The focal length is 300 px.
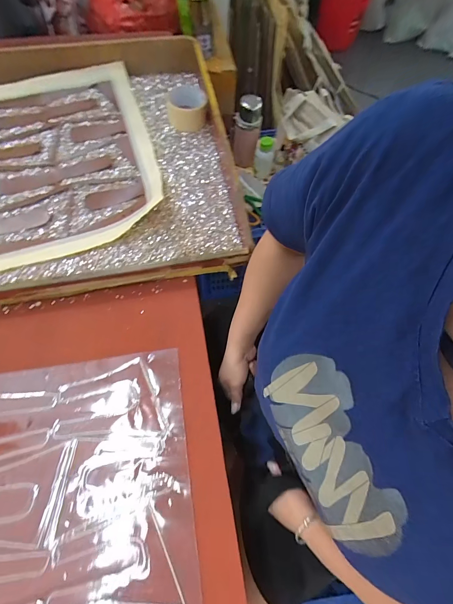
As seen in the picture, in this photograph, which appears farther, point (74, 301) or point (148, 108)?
point (148, 108)

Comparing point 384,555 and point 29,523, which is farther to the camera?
point 29,523

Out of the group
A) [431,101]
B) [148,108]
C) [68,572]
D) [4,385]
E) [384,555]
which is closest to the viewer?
[431,101]

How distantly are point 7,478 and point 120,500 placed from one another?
0.510 ft

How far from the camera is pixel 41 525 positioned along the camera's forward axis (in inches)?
15.46

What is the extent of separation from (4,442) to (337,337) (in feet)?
1.564

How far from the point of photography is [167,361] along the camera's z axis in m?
0.488

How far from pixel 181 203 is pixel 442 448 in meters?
0.540

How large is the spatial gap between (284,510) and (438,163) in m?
0.440

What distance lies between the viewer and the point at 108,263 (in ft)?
1.760

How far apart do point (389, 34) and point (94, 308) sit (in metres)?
2.604

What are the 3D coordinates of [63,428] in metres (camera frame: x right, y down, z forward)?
(-0.237, 0.184, 0.440)

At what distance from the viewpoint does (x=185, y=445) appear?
435mm

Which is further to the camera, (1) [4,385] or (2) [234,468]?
(2) [234,468]

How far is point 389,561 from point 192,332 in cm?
36.0

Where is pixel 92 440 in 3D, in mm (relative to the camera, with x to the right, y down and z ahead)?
(-193, 200, 437)

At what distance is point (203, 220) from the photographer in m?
0.574

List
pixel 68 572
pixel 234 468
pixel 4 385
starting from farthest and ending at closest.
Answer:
1. pixel 234 468
2. pixel 4 385
3. pixel 68 572

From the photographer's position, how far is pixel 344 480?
241 millimetres

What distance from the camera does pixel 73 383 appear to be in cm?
46.3

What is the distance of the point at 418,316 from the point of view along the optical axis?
18.3 centimetres

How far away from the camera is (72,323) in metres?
0.515

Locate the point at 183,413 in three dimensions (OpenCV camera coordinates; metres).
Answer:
(-0.065, 0.168, 0.456)
